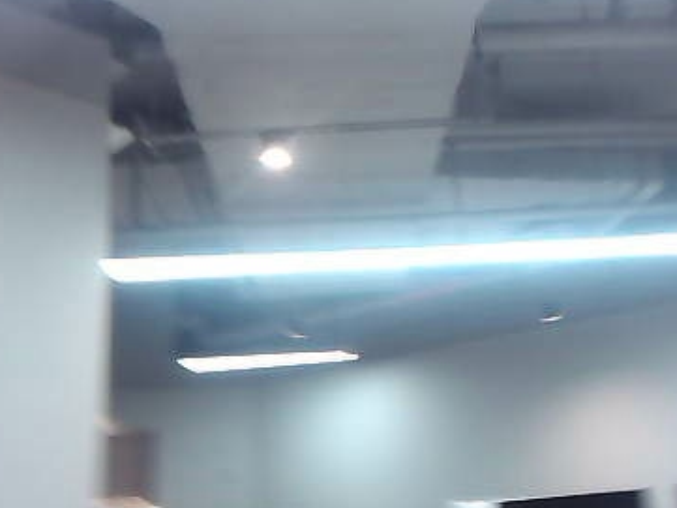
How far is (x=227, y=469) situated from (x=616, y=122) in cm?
348.7

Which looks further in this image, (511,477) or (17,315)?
(511,477)

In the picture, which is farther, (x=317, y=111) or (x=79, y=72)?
(x=317, y=111)

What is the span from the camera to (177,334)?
6.181m

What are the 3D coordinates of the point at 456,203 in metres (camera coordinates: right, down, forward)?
(0.602, -0.259, 4.315)

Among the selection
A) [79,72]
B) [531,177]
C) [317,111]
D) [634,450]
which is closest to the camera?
[79,72]

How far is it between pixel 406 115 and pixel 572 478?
2615 mm

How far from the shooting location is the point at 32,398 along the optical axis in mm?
2256

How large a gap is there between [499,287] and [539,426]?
3.100 feet

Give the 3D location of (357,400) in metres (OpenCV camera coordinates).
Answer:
(0.125, 0.971, 5.637)

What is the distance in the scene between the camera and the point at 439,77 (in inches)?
116.79

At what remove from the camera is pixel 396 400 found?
5.526 meters

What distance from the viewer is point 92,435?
2.373 metres

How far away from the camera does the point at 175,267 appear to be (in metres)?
3.693

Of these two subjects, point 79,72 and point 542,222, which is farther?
point 542,222

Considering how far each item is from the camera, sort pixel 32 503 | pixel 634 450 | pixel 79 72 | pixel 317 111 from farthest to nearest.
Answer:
pixel 634 450
pixel 317 111
pixel 79 72
pixel 32 503

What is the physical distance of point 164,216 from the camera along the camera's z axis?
167.84 inches

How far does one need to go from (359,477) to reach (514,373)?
46.69 inches

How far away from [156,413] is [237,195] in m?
2.555

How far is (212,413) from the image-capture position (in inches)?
232.97

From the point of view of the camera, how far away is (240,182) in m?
3.901

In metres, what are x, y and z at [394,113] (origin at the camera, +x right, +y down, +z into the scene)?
(0.214, -0.535, 3.241)

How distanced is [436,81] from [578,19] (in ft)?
1.825
